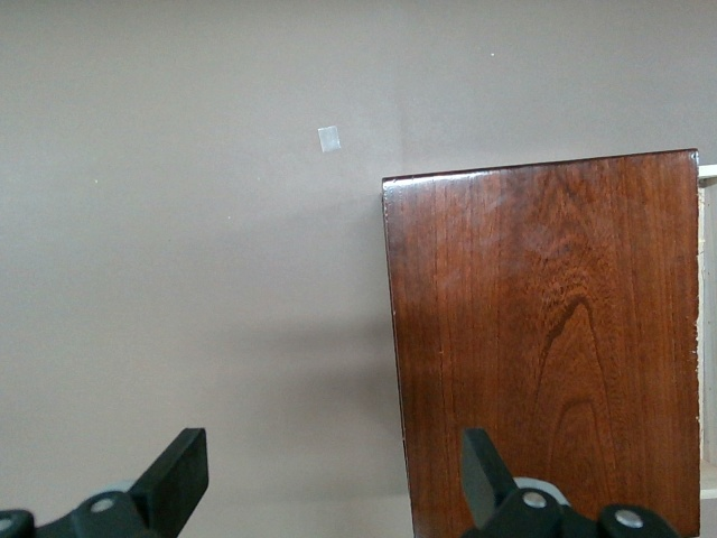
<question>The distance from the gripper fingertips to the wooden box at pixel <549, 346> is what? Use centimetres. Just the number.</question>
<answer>26.7</answer>
